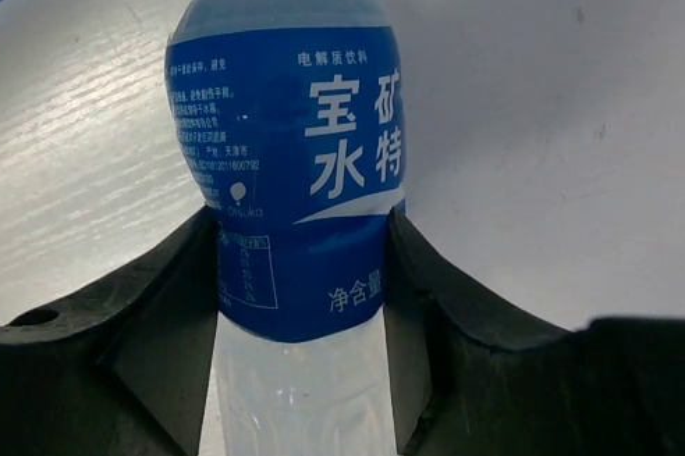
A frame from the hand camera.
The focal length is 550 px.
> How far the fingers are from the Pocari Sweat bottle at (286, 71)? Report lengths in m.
approx. 0.051 meters
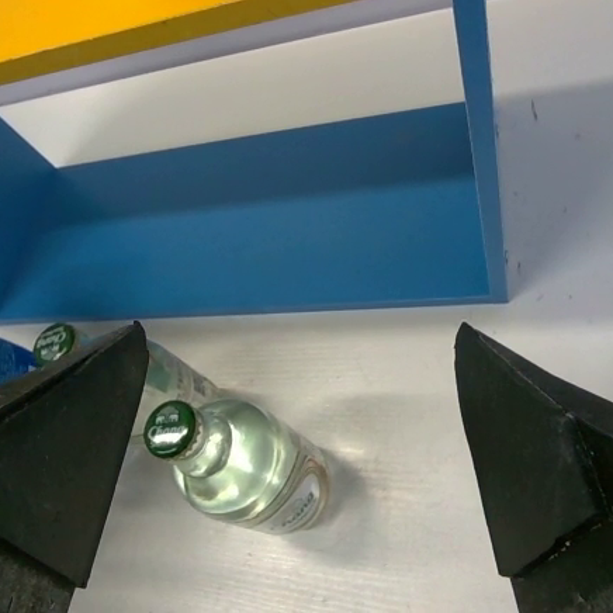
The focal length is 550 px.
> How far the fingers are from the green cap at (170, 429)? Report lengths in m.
approx. 0.131 meters
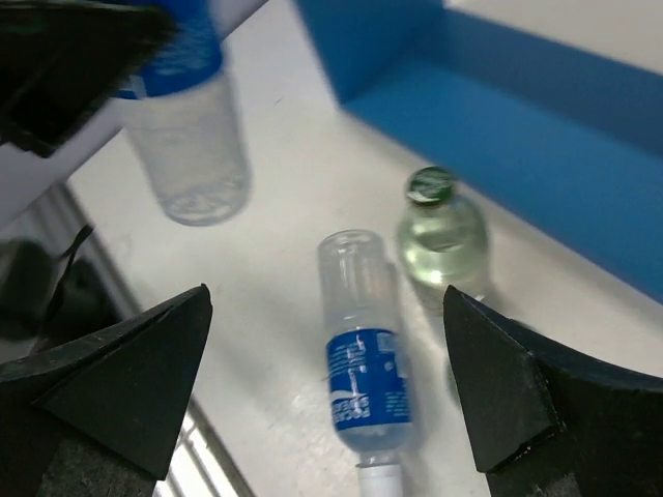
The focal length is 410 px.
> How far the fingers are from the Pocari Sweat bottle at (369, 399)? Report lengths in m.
approx. 0.167 meters
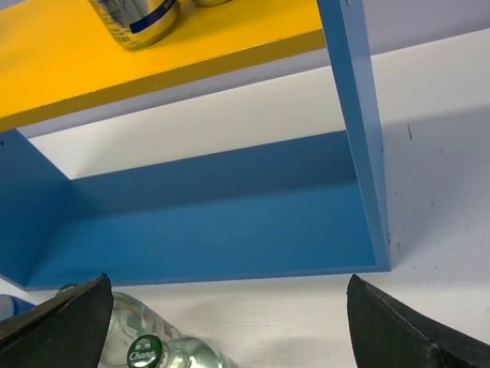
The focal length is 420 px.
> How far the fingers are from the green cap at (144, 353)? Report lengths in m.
approx. 0.154 meters
